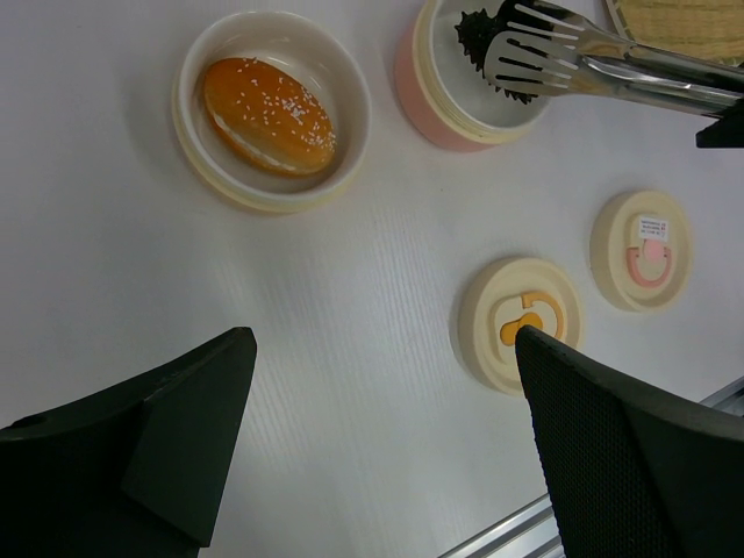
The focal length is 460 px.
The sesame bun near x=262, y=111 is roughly 5.4 cm across.
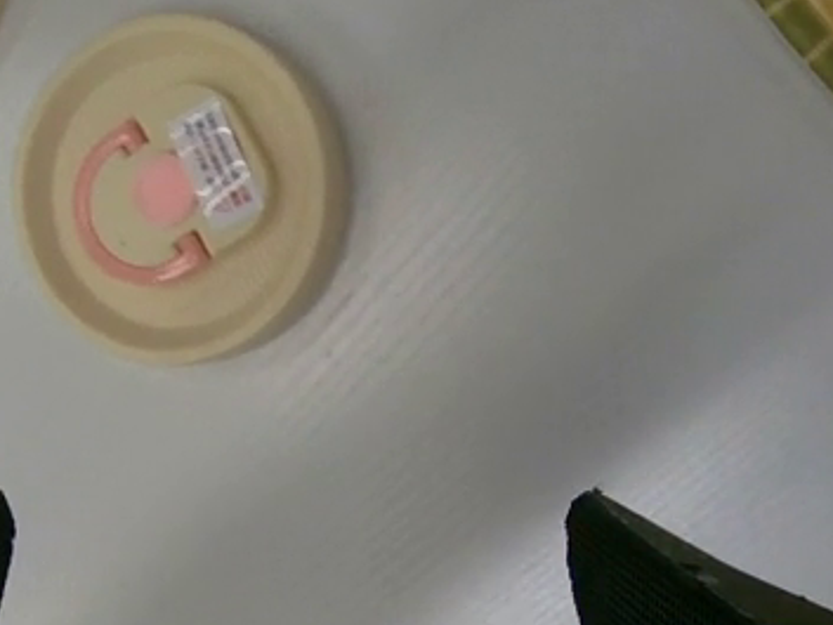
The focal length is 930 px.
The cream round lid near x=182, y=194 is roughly 11.6 cm across.
